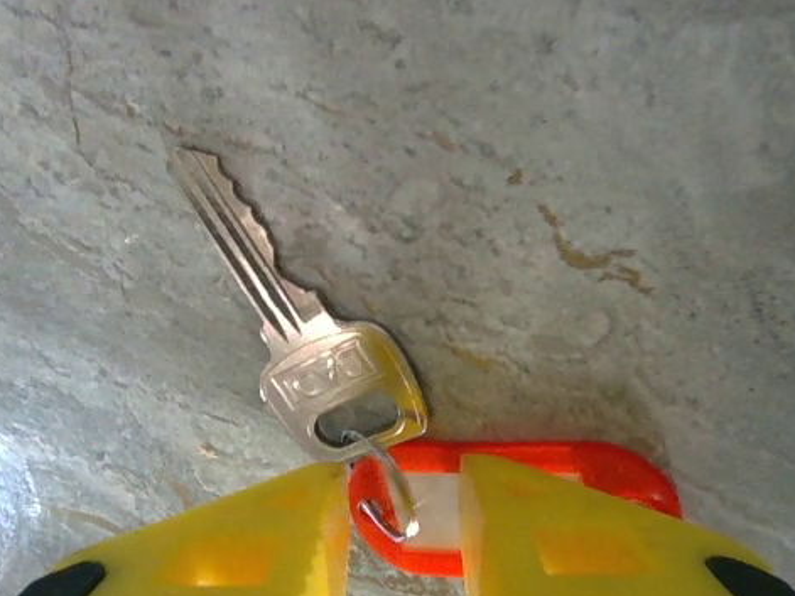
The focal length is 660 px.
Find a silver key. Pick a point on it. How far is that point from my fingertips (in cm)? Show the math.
Where the fingertips would meet: pixel (404, 490), depth ≈ 9.3 cm
Silver key: pixel (333, 367), depth ≈ 9.7 cm
Forward = object depth - fingertip depth = 9.7 - 9.3 = 0.4 cm
Right of the fingertips ≈ -1.0 cm
Down from the fingertips ≈ -1.7 cm
Total distance = √(forward² + right² + down²) = √(0.4² + (-1.0)² + (-1.7)²) = 2.0 cm
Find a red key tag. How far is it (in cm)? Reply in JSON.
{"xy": [610, 468], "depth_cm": 8.5}
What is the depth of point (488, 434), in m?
0.09
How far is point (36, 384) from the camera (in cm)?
12.6
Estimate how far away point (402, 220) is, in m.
0.09
